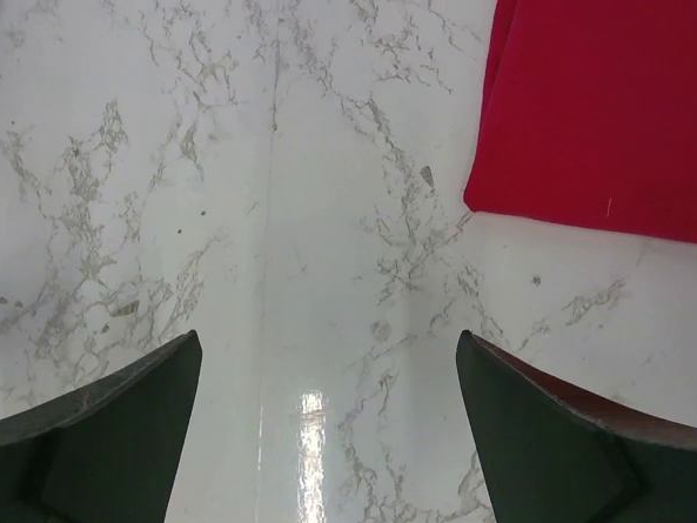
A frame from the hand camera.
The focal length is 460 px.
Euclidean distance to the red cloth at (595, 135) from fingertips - 206 mm
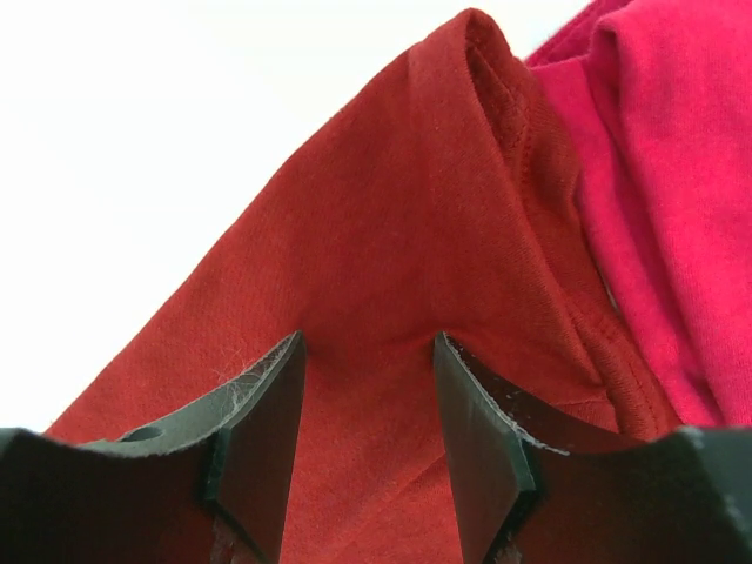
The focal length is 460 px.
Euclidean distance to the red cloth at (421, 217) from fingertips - 45 mm
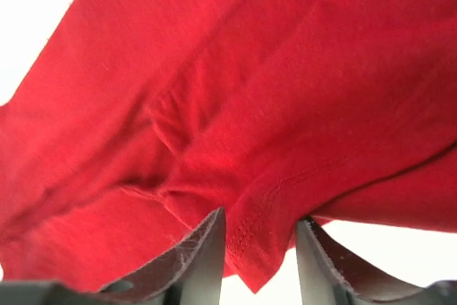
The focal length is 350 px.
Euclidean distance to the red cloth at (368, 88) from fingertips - 74 mm
